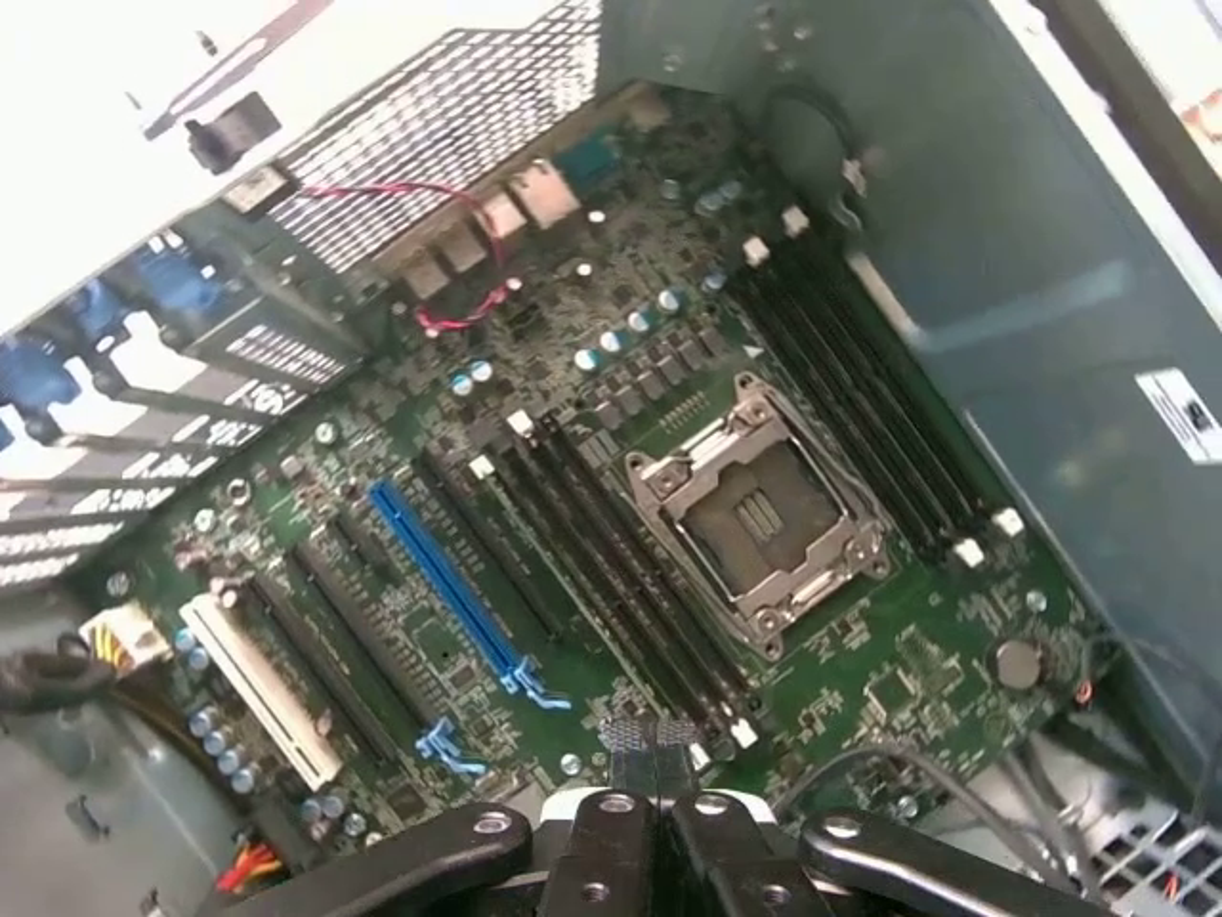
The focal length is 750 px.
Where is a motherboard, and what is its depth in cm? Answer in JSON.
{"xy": [663, 497], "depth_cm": 30.5}
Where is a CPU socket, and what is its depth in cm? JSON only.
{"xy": [753, 505], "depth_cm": 31.1}
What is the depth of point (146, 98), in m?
0.296
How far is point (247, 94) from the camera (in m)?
0.154
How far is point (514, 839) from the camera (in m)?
0.088
